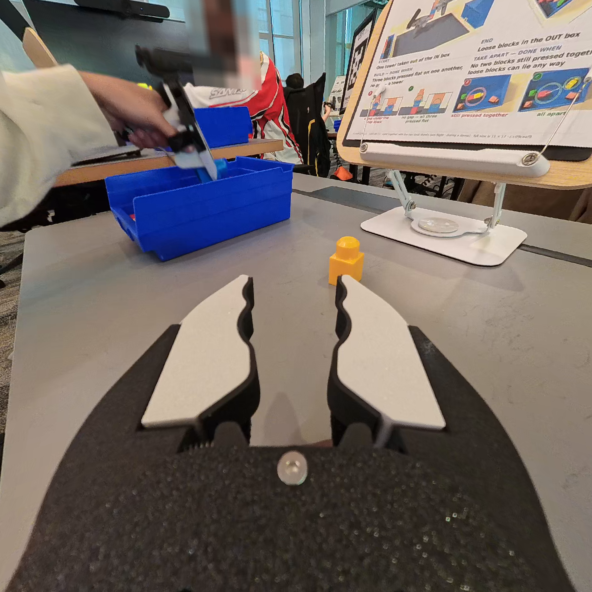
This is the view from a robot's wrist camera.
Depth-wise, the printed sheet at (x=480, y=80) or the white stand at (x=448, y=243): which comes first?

The printed sheet

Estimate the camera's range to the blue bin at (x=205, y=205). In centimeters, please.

38.7 centimeters

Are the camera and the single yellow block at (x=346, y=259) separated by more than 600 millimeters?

No

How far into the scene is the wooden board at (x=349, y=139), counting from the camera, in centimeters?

39.2 centimeters

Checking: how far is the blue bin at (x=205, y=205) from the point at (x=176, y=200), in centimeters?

4.4 centimeters

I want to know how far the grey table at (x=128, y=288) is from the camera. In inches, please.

13.3 inches

